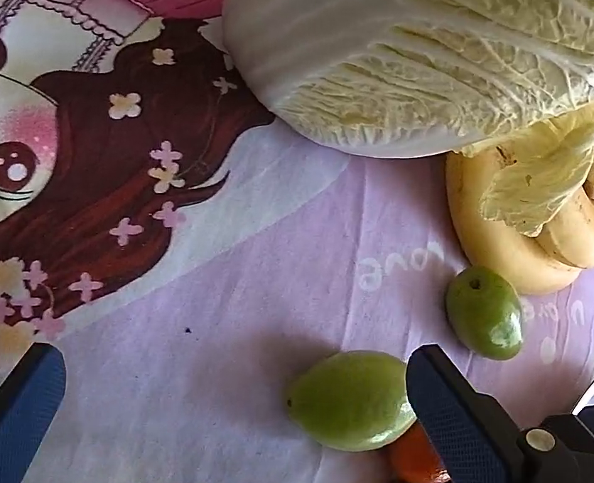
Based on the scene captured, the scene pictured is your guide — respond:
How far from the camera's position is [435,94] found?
0.12 meters

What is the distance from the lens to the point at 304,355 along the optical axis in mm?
168

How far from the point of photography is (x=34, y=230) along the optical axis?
0.433ft

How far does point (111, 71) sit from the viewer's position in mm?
155

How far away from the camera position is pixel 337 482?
0.543ft

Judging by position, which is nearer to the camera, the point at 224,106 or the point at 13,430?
the point at 13,430

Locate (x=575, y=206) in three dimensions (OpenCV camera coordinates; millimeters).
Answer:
(139, -16, 184)

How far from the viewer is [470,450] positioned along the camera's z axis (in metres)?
0.08

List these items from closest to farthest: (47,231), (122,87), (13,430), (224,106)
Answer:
(13,430)
(47,231)
(122,87)
(224,106)

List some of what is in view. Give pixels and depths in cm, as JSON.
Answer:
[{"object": "round green fruit", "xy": [351, 411], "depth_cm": 14.5}]

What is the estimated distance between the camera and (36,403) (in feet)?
0.28

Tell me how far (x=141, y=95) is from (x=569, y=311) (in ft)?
0.99

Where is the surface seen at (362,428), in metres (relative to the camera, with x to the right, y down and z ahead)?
(0.025, 0.067, 0.145)

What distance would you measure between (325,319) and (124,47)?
0.465ft

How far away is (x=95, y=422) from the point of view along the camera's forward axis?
0.423 ft

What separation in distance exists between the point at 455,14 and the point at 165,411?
152 mm

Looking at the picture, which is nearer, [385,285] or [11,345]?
[11,345]

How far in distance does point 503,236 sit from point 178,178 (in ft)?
0.51
